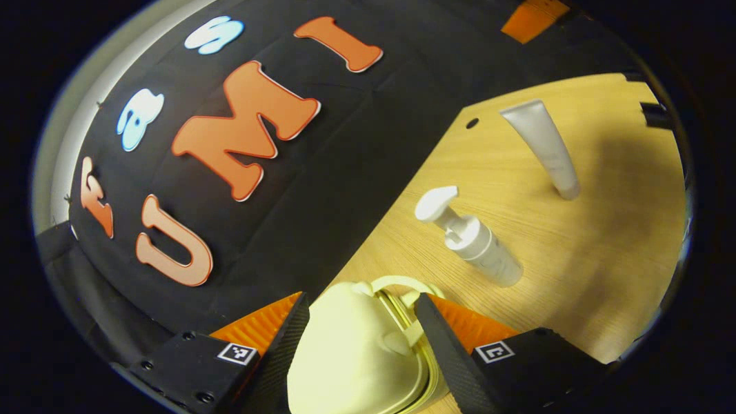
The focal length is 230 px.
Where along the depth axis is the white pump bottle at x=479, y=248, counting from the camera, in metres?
0.208 metres
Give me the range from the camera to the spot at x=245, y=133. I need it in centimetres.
53.3 centimetres
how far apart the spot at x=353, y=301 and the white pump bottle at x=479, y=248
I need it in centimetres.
19.1 centimetres
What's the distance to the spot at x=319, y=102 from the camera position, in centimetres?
55.6 centimetres
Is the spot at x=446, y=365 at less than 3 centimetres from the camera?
no
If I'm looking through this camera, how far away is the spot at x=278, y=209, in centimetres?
64.7 centimetres
